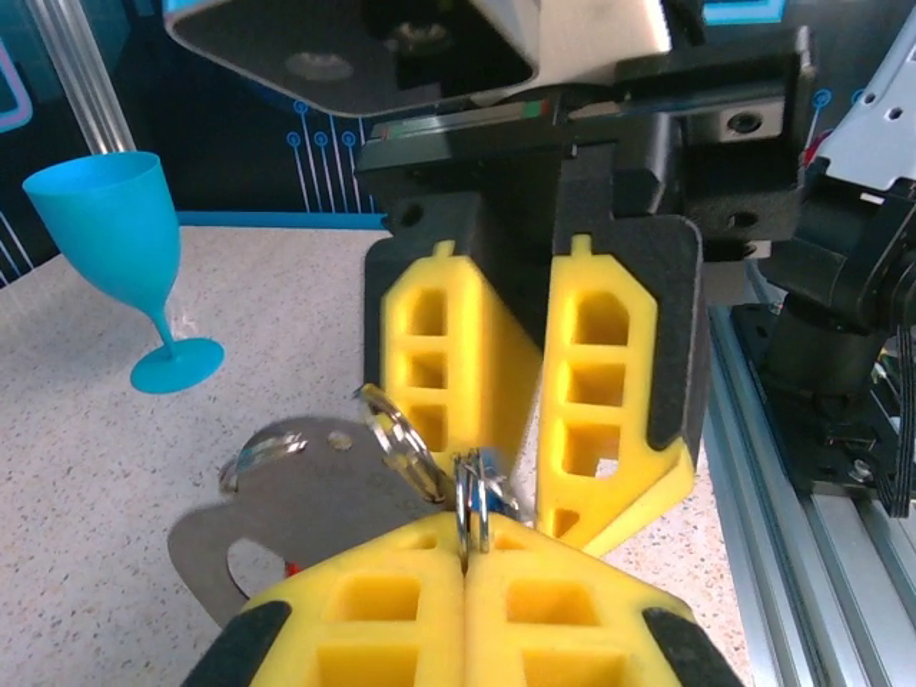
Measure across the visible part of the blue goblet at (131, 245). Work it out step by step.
Actual size ≈ 18.5 cm
Edge pixels: (82, 157), (205, 378)
Size in pixels = sqrt((205 - 82)^2 + (378 - 157)^2) = 253 px
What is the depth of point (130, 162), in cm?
40.2
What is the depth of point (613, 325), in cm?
10.5
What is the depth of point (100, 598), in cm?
29.6
